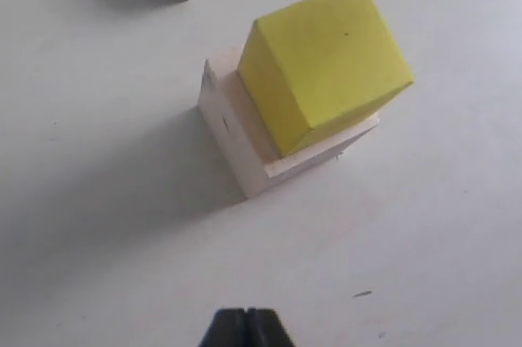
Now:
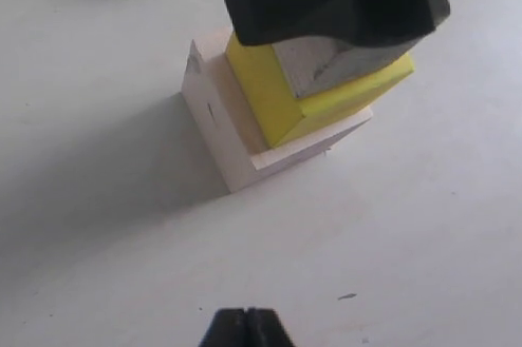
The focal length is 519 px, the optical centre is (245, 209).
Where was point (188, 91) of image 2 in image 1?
[204, 105]
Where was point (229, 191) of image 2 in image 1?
[246, 197]
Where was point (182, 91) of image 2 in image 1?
[198, 105]
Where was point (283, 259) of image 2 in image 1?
[299, 261]
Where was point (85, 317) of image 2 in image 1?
[114, 320]
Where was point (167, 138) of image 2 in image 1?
[185, 149]
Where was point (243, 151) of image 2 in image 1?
[257, 160]
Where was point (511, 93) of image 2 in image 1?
[518, 92]
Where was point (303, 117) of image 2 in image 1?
[311, 129]
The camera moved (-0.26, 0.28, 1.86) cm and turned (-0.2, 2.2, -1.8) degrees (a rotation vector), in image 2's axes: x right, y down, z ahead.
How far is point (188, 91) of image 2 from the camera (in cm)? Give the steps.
Match in image 1: (204, 105)
Lens distortion: small
With the camera's turn undone = (204, 105) rotated by (0.2, -2.2, 1.8) degrees = (187, 101)
Shift in y = 101 - 91 = 10 px
Pixels from centre = 101 - 209 = -108 px
Depth = (focal length × move down - pixels from centre × move ahead) / shift = (519 × 0.28 - (-108) × 1.86) / 10 = (145.32 - (-200.88)) / 10 = 346.2 / 10 = 34.6 cm
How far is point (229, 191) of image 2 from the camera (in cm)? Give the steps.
Match in image 1: (246, 197)
Lens distortion: small
With the camera's turn undone = (246, 197) rotated by (0.2, -2.2, 1.8) degrees = (226, 195)
Shift in y = 195 - 191 = 4 px, too small to triangulate
Estimated depth ≈ 35.7 cm
